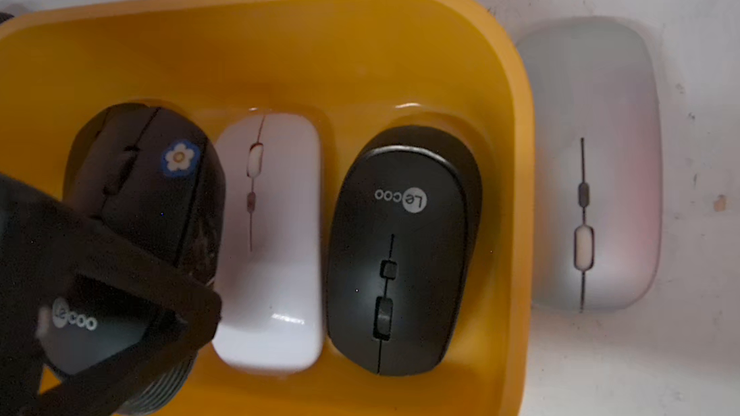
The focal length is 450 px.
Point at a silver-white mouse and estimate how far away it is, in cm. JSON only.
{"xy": [589, 65], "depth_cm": 18.5}
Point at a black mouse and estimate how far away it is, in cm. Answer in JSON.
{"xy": [404, 225], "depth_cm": 17.8}
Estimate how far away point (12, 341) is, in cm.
9.2
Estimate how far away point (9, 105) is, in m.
0.219
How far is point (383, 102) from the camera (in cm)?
21.2
